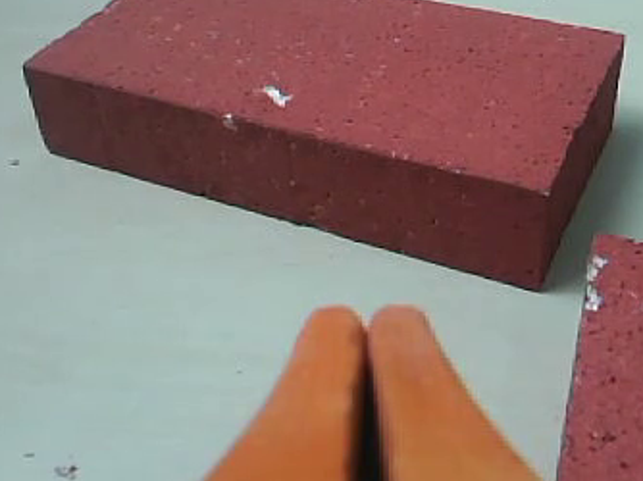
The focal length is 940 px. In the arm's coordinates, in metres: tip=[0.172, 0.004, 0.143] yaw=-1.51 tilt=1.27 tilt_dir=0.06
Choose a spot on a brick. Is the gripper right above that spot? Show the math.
Brick: pixel (411, 126)
Spot straight below the gripper: below the picture
Error right in the picture ≈ 0.019 m
Error up in the picture ≈ 0.215 m
Picture right, in the arm's axes = (cos(yaw), sin(yaw)) = (cos(-1.51), sin(-1.51)) = (0.061, -0.998)
Picture up, in the arm's axes = (-sin(yaw), cos(yaw)) = (0.998, 0.061)
Move = error right × picture right + error up × picture up = 0.019 × (0.061, -0.998) + 0.215 × (0.998, 0.061) = (0.216, -0.006) m
Target = tip + move = (0.172, 0.004) + (0.216, -0.006) = (0.388, -0.002) m
Length of the move = √(0.216² + (-0.006)²) = 0.216 m
Lined up (within 0.02 m)? 0.216 ≥ 0.02, so no
